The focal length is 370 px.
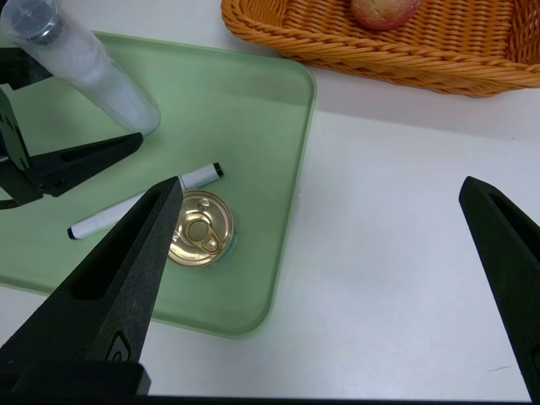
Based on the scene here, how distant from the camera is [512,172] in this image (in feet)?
1.079

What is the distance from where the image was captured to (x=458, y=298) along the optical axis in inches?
12.14

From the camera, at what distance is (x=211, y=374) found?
1.036ft

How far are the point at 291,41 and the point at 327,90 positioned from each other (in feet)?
0.307

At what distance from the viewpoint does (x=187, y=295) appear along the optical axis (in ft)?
1.090

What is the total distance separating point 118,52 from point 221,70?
11.7cm

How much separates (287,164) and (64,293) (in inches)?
11.30

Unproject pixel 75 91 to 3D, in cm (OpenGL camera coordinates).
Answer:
(-20.4, 11.7, -39.2)

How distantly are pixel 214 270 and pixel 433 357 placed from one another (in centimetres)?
20.5

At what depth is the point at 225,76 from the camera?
37.9 cm

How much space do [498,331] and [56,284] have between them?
1.303ft

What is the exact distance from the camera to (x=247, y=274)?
33.1 centimetres

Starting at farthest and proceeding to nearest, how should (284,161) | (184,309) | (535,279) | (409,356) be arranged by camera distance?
(284,161) → (184,309) → (409,356) → (535,279)

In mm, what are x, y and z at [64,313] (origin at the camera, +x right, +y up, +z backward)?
(-39, -21, -70)

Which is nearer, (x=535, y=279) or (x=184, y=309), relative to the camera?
(x=535, y=279)

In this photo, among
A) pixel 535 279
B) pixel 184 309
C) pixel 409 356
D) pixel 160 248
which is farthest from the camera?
pixel 184 309

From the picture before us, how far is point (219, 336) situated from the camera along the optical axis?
0.322m

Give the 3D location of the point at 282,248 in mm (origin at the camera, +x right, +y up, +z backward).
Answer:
(11, -41, -331)

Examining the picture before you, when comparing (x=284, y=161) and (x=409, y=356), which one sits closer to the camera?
(x=409, y=356)

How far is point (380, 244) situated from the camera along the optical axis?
1.070 feet

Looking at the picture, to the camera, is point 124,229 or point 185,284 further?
point 185,284

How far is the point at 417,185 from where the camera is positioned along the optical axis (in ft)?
1.100

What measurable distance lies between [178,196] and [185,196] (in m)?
0.208
